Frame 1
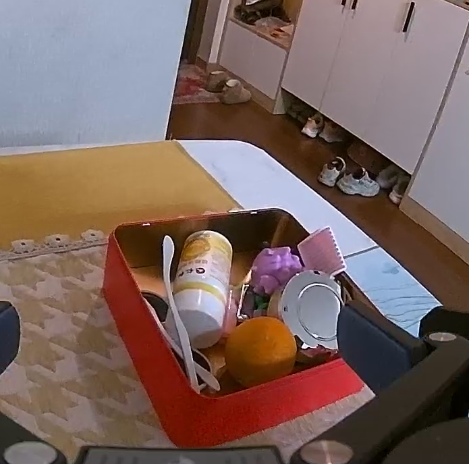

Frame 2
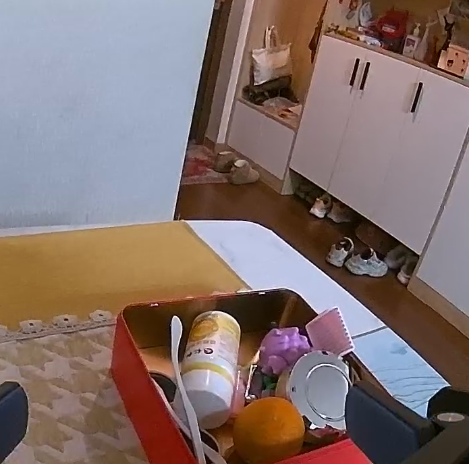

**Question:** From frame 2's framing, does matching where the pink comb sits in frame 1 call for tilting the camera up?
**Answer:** no

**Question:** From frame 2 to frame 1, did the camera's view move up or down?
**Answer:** down

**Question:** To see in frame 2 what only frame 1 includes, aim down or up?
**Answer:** down

